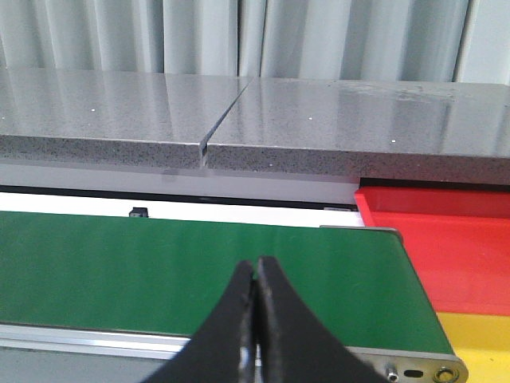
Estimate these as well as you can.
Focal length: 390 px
Operator: Which way, and how far, should the hand shift sideways to be centered on the yellow tray at pixel (486, 344)? Round it. Spell it out.
Robot: Right: nineteen centimetres
Operator: Is the yellow tray at pixel (486, 344) higher or lower than the gripper's aim point in the wrist camera, and by what distance? Round it. Spell it out.
Robot: Down: eighteen centimetres
Operator: If the hand keeps moving straight where it points, how far until the fingertips are level with the yellow tray at pixel (486, 344)? Round it. Spell it out.
Robot: Seventeen centimetres
